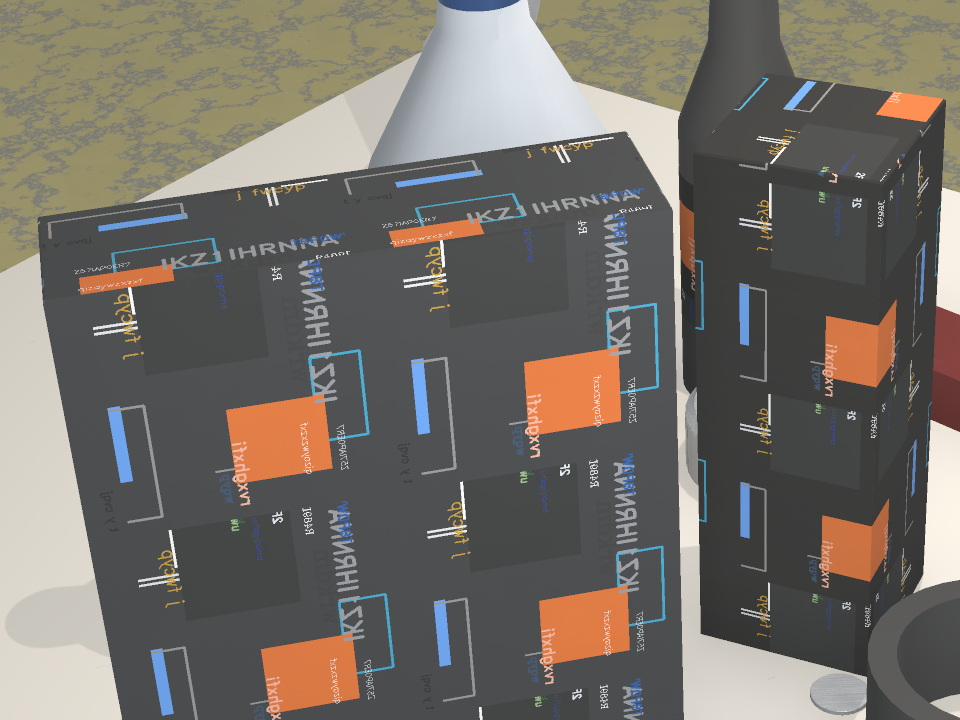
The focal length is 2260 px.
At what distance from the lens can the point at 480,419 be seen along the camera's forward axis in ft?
2.315

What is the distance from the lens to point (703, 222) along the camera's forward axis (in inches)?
32.60

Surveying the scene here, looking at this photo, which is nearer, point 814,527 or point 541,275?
point 541,275

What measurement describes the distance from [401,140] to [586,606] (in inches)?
6.69

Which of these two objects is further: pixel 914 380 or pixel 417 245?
pixel 914 380

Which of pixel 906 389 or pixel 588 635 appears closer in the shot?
pixel 588 635

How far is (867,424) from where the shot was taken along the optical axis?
83.9 cm

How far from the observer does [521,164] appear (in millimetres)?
711

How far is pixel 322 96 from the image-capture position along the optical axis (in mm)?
2961

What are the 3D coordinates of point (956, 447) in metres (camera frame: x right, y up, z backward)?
(0.218, -0.040, -1.034)

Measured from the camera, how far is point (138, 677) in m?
0.730

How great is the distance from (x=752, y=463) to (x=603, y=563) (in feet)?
0.483

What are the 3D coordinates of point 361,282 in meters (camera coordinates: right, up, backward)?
(-0.035, 0.023, -0.673)

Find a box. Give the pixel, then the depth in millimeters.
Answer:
(815, 362), 836 millimeters

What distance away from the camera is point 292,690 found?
2.445 feet

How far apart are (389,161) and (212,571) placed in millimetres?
158

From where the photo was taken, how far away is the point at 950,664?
0.880m

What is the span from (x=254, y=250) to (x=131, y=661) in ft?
0.482
